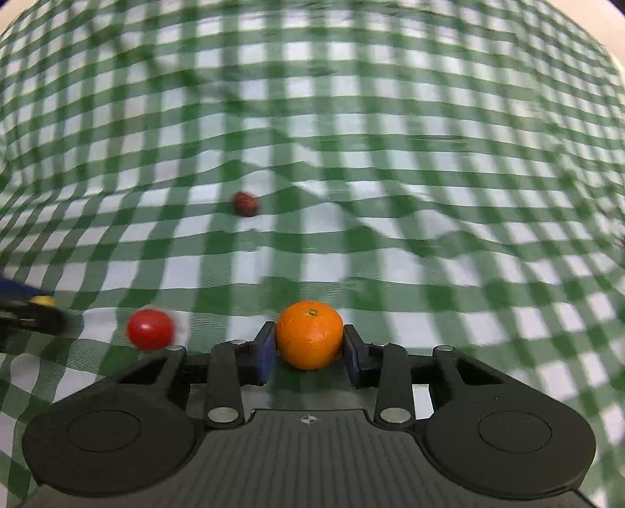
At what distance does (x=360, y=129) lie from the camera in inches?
13.54

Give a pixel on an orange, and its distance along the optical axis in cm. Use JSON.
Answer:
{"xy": [309, 334], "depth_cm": 12.6}

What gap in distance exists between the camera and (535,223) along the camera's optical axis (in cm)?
27.1

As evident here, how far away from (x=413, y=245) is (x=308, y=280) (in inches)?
3.87

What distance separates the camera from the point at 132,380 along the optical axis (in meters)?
0.069

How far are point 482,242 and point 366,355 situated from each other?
0.210 metres

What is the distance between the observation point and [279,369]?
6.22 inches

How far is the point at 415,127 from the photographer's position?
0.340m

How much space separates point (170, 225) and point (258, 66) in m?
0.244

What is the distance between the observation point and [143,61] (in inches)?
11.63

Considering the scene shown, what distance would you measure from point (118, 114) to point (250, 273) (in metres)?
0.342

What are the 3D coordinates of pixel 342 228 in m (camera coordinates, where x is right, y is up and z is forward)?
(0.027, 0.028, 0.253)

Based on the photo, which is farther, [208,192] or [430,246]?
[208,192]

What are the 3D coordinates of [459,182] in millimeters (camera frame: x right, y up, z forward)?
(180, 94, 312)

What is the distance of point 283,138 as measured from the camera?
13.10 inches

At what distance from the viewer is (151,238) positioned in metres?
0.242

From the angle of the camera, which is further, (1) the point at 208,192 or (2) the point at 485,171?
(2) the point at 485,171

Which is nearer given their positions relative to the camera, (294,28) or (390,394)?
(390,394)
